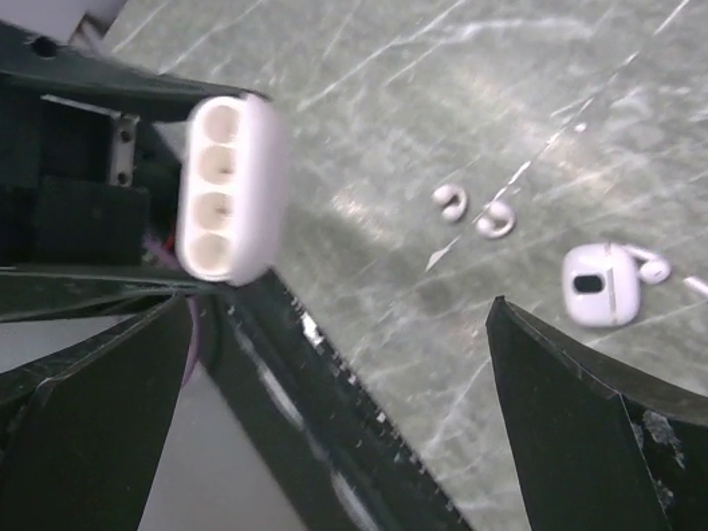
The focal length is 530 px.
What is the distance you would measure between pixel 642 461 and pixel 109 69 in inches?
8.02

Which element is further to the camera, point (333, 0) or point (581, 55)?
point (333, 0)

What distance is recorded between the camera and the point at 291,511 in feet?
1.472

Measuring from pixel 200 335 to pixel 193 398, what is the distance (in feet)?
0.199

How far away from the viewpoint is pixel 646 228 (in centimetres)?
34.5

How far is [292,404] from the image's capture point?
18.01 inches

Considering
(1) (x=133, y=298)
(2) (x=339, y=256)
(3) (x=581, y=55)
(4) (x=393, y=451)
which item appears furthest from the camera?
(2) (x=339, y=256)

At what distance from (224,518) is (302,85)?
1.321 ft

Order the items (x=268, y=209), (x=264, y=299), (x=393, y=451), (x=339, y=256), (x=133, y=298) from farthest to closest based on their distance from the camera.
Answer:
1. (x=264, y=299)
2. (x=339, y=256)
3. (x=393, y=451)
4. (x=133, y=298)
5. (x=268, y=209)

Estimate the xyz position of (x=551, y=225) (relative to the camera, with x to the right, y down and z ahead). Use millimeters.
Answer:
(141, -28, 373)

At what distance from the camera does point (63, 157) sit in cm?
23.3

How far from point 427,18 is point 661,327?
11.74 inches

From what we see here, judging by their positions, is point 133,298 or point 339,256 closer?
point 133,298

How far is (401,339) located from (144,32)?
472 millimetres

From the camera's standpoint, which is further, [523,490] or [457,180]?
[457,180]

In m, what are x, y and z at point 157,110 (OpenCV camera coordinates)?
(-0.081, -0.064, 0.215)

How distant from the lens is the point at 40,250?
0.220m

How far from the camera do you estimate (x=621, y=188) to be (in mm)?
354

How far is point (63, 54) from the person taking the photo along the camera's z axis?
19.0 cm

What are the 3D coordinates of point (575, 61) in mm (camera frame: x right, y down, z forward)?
(161, -148, 374)

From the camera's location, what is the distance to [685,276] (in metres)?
0.332

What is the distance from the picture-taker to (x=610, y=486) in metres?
0.078

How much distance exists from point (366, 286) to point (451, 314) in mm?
75
